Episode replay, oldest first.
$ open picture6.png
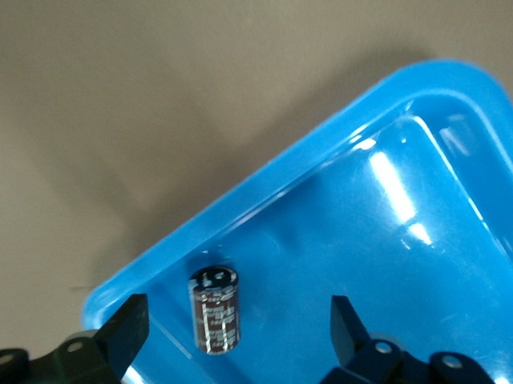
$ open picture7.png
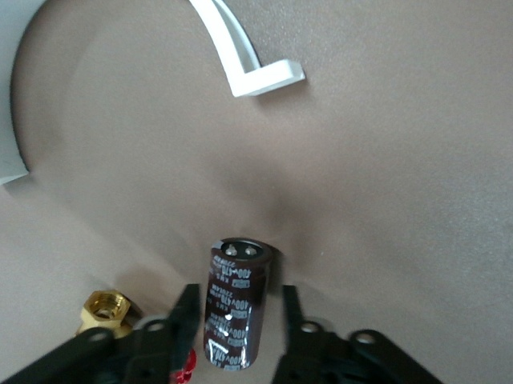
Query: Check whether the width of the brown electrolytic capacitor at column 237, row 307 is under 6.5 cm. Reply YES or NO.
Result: YES
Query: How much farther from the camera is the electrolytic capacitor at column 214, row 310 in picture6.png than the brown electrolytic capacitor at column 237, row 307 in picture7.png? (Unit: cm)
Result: 3.5 cm
